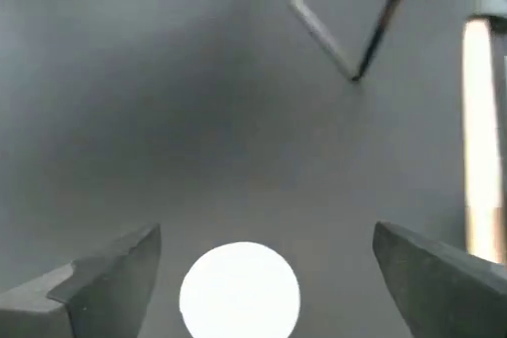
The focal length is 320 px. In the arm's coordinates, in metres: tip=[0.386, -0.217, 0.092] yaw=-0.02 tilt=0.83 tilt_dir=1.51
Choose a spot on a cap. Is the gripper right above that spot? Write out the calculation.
Cap: at (240, 300)
Where the gripper would land: (256, 260)
Offset right in the image ~ -0.007 m
Offset up in the image ~ -0.015 m
Image right, in the arm's axes = (cos(yaw), sin(yaw)) = (cos(-0.02), sin(-0.02)) = (1.000, -0.020)
Image up, in the arm's axes = (-sin(yaw), cos(yaw)) = (0.020, 1.000)
Move = offset right * image right + offset up * image up = -0.007 * (1.000, -0.020) + (-0.015) * (0.020, 1.000) = (-0.007, -0.015) m
Target = tip + move = (0.386, -0.217) + (-0.007, -0.015) = (0.379, -0.232) m
Distance to move = sqrt((-0.007)**2 + (-0.015)**2) = 0.017 m
Lined up (within 0.02 m)? 0.017 < 0.02, so yes
